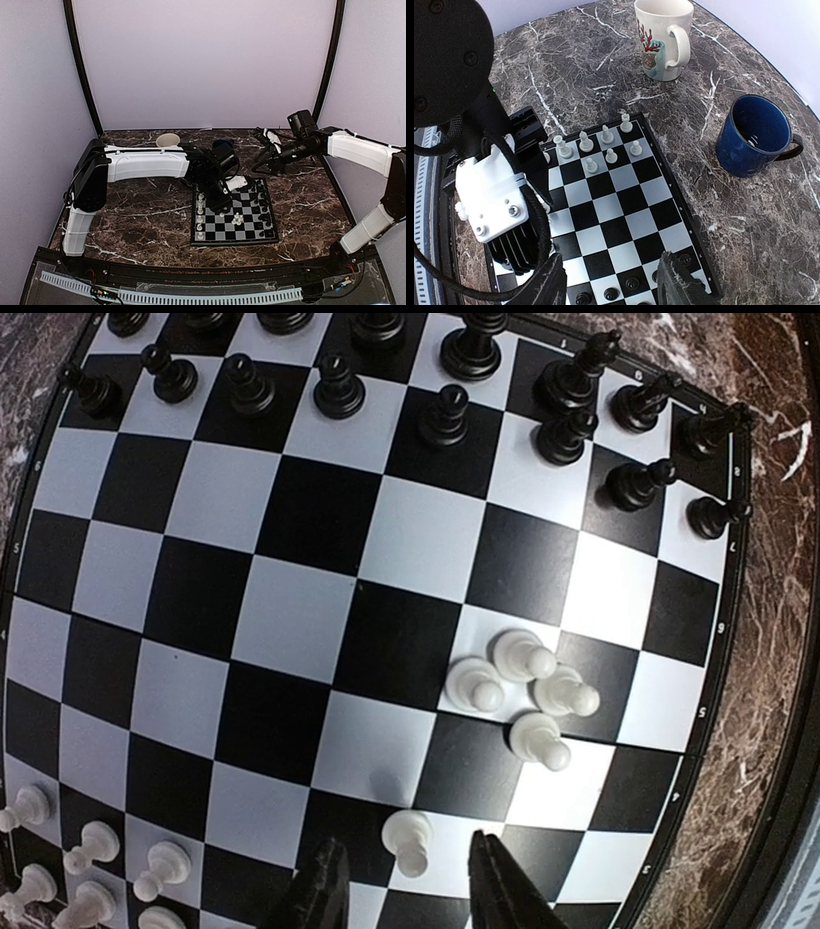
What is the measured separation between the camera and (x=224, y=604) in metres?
0.12

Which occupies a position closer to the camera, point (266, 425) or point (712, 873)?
point (266, 425)

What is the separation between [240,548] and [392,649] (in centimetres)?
5.4

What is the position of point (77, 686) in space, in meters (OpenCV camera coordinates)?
(-0.110, 0.021, 0.122)

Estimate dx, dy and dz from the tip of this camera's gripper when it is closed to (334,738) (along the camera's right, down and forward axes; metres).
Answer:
(-0.022, -0.020, 0.034)

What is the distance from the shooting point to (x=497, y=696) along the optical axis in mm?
104

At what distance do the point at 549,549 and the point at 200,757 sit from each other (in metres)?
0.13

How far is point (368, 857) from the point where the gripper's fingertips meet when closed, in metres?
0.04

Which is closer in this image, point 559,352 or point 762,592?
point 559,352

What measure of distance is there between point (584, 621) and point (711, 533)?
0.06 m

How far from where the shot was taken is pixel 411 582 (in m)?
0.13

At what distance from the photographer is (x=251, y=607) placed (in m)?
0.12

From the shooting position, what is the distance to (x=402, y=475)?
12.5cm

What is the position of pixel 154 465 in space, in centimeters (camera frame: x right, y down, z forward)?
(-7.9, -5.1, 12.1)

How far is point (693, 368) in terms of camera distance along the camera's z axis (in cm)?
14.6

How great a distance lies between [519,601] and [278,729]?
81 millimetres

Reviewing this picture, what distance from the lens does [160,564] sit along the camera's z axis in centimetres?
12.2

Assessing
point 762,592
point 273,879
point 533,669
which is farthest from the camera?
point 762,592

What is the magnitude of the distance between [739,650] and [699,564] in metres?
0.06

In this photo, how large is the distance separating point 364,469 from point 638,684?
0.11m

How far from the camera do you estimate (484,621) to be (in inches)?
5.01

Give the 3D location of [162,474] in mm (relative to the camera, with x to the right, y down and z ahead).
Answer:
(-76, -48, 122)

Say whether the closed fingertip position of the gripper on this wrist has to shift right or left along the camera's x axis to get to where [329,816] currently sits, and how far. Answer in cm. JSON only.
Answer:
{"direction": "left", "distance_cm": 2.4}

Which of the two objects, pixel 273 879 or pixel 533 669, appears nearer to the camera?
pixel 533 669

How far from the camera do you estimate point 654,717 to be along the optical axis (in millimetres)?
132

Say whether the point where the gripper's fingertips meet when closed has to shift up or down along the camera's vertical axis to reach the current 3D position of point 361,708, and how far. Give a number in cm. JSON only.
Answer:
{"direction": "up", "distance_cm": 2.9}

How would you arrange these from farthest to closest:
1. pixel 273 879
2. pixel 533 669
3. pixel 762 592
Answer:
1. pixel 762 592
2. pixel 273 879
3. pixel 533 669
